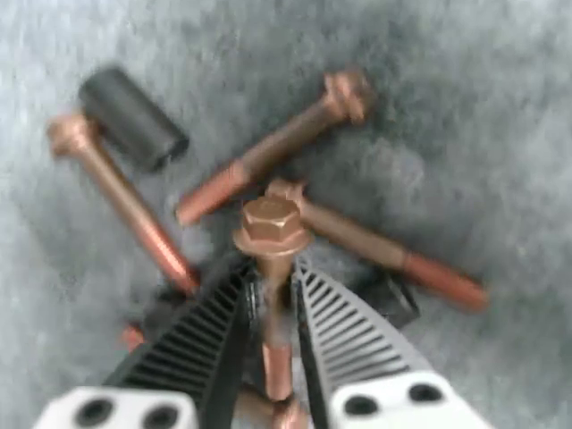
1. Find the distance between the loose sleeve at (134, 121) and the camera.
12.7 cm
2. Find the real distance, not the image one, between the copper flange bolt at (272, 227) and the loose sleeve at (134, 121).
5.8 cm
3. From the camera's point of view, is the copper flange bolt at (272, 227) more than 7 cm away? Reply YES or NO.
YES
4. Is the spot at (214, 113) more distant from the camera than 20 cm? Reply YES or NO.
NO
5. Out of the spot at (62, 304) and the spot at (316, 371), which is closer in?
the spot at (316, 371)
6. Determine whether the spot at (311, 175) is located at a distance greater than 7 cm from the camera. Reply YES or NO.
YES
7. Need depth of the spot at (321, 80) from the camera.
12.7 cm
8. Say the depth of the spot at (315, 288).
11.5 cm
